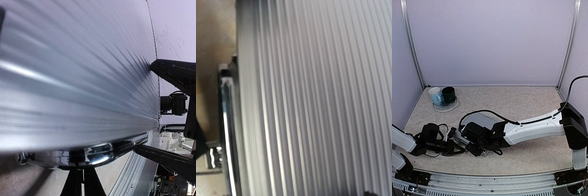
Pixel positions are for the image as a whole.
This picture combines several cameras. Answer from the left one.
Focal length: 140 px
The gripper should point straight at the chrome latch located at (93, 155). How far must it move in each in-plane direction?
0.6 cm right / 2.0 cm up.
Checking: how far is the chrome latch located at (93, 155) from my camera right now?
8.2 cm.
